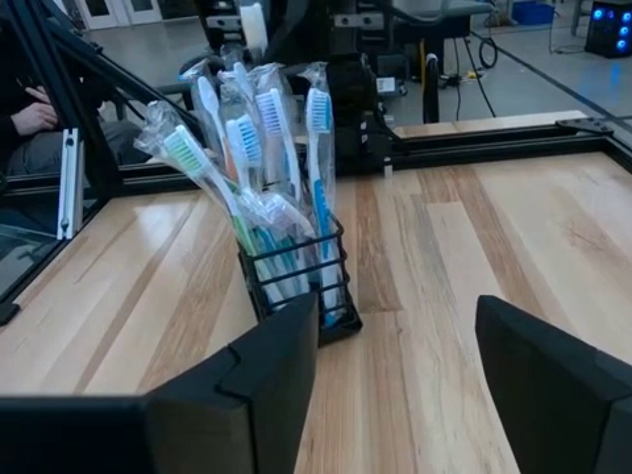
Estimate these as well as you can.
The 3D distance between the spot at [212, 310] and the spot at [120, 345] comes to 8cm.
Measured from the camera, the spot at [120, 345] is 39cm away.
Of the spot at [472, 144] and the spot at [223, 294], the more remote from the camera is the spot at [472, 144].
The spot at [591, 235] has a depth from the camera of 42cm.
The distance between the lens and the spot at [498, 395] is 9cm.
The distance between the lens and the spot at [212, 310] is 42cm.
